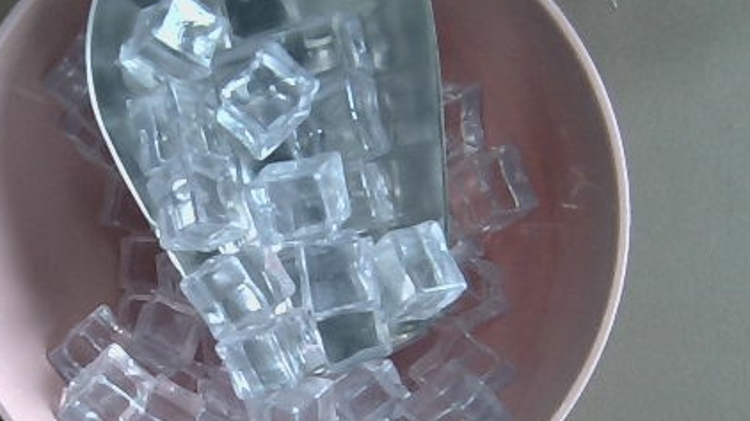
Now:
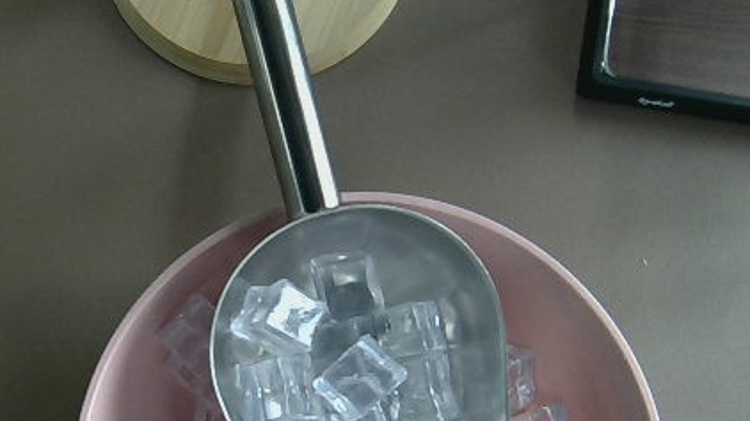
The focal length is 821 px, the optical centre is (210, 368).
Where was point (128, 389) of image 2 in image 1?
[11, 147]
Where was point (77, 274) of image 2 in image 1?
out of view
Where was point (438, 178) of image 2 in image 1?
out of view
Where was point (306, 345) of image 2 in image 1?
[204, 67]
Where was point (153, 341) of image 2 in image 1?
[36, 90]
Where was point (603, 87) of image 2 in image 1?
out of view
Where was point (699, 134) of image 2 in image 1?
out of view
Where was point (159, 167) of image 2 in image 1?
out of view
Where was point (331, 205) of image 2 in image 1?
out of view
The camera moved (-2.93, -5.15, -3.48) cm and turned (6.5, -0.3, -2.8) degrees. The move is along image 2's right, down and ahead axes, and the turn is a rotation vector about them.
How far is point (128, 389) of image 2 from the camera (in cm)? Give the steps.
In image 1: (11, 147)
Lens distortion: small
Corrected for the turn = (11, 147) rotated by (-6.5, 0.3, 2.8) degrees = (29, 235)
Shift in y = 235 - 389 = -154 px
Pixels from centre = 235 - 368 = -133 px
Depth = (focal length * move down - pixels from centre * move ahead) / shift = (821 * (-5.15) - (-133) * (-3.48)) / (-154) = (-4228.15 - 462.84) / (-154) = -4690.99 / (-154) = 30.5 cm
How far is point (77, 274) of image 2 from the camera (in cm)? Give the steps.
In image 1: out of view, so can't triangulate
Depth ~ 38.6 cm
